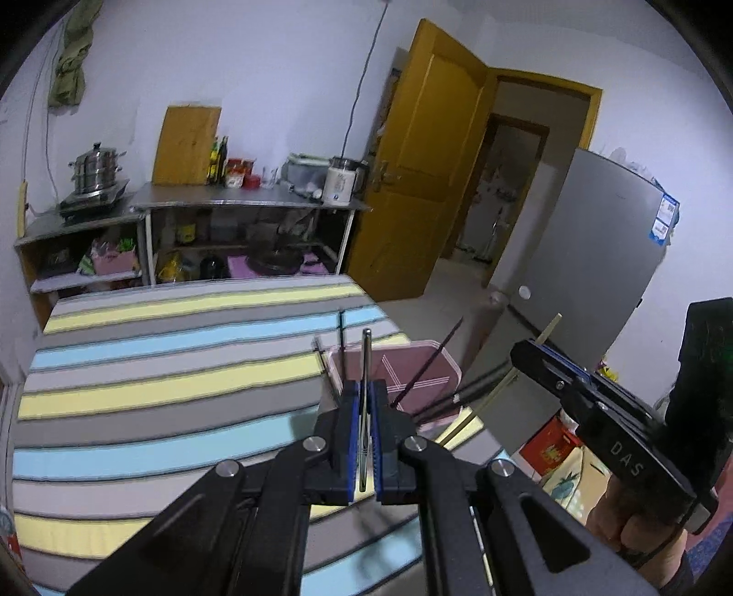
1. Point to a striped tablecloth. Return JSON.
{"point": [161, 390]}
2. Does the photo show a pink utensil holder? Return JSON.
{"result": true}
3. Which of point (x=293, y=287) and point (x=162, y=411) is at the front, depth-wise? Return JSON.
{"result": "point (x=162, y=411)"}
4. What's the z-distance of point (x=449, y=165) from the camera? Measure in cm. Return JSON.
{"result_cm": 161.5}
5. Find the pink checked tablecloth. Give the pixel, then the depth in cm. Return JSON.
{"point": null, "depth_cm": null}
